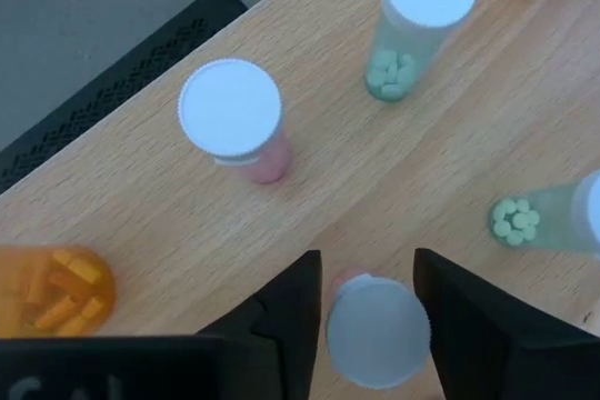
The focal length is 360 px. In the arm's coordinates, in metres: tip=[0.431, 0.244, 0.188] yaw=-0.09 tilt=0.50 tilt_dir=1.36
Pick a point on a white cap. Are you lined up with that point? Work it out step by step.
White cap: at (378, 333)
Going straight down, the gripper lands at: (368, 266)
Error right in the picture ≈ -0.001 m
Error up in the picture ≈ -0.016 m
Picture right, in the arm's axes = (cos(yaw), sin(yaw)) = (cos(-0.09), sin(-0.09)) = (0.996, -0.090)
Picture up, in the arm's axes = (-sin(yaw), cos(yaw)) = (0.090, 0.996)
Move = error right · picture right + error up · picture up = -0.001 · (0.996, -0.090) + (-0.016) · (0.090, 0.996) = (-0.002, -0.016) m
Target = tip + move = (0.431, 0.244) + (-0.002, -0.016) = (0.429, 0.228) m
Length of the move = √((-0.002)² + (-0.016)²) = 0.016 m
Lined up (within 0.02 m)? 0.016 < 0.02, so yes
